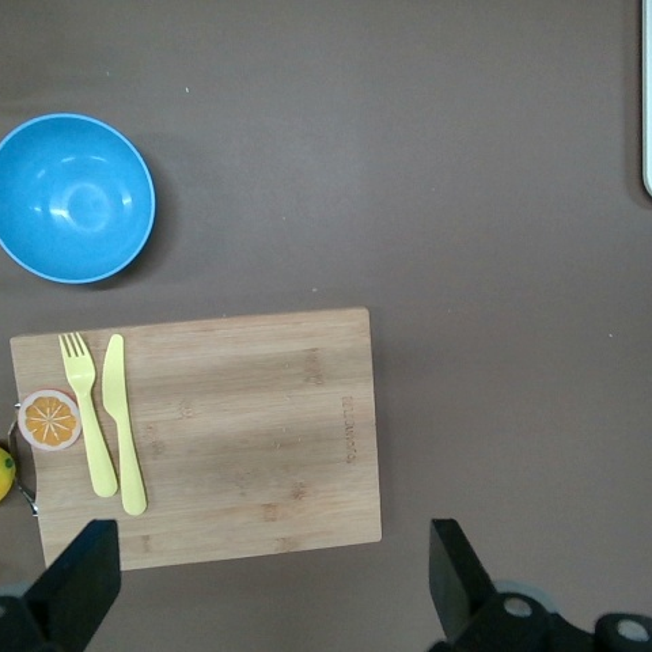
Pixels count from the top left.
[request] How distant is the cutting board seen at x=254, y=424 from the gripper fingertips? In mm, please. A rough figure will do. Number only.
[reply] 341
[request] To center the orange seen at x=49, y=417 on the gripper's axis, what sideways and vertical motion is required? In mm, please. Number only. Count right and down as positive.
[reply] [-227, 44]
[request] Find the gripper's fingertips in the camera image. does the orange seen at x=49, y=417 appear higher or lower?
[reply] higher
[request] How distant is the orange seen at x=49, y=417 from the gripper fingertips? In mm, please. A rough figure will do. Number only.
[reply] 388
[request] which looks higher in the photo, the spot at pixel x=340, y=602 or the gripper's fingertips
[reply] the gripper's fingertips
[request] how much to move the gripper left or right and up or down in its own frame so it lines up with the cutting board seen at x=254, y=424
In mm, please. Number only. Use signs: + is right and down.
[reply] [-42, 55]
